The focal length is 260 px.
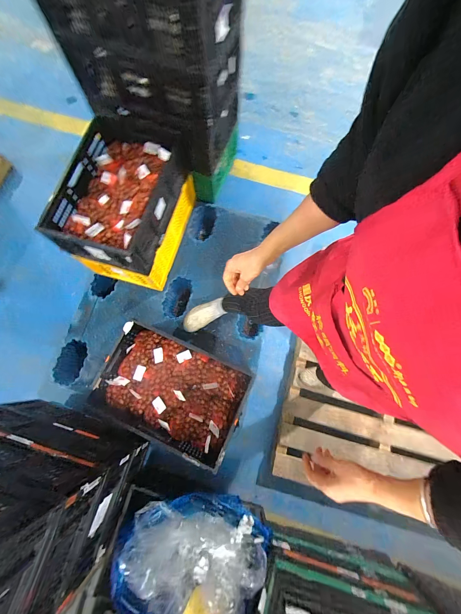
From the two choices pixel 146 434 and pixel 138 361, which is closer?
pixel 146 434

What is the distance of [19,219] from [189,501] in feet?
6.261

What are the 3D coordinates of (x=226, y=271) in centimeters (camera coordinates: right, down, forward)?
(-0.8, -8.1, 58.1)

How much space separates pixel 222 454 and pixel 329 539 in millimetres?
725

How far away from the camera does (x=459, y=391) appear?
0.562 feet

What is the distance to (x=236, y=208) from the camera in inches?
59.87

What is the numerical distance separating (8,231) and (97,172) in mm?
957

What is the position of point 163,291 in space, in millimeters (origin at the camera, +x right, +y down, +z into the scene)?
(-352, -79, 1359)

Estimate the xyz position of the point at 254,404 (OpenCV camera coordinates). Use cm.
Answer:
(12.9, 52.1, 137.5)

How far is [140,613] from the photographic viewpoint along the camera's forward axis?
36.92 inches

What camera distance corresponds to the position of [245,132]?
5.714ft

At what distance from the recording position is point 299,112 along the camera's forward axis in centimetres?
184.6

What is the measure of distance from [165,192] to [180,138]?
0.226m

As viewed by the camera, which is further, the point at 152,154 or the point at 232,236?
the point at 232,236

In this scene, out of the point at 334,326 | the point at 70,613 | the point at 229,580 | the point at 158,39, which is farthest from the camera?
the point at 70,613

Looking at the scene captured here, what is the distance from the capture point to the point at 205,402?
111.9 cm

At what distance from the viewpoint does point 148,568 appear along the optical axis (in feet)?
2.972

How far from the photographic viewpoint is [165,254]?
53.42 inches

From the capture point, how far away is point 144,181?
44.03 inches

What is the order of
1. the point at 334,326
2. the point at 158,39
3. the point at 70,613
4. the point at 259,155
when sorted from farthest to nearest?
1. the point at 259,155
2. the point at 70,613
3. the point at 158,39
4. the point at 334,326

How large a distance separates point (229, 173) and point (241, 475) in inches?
69.80

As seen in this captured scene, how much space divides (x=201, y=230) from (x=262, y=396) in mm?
968

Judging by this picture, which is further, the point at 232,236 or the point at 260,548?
the point at 232,236
